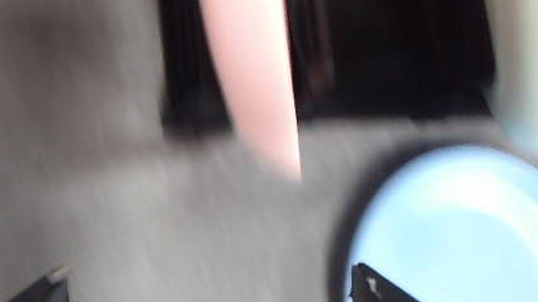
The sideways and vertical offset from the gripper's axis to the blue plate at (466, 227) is 167 millimeters right and 116 millimeters down.
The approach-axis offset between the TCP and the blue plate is 238 millimeters.
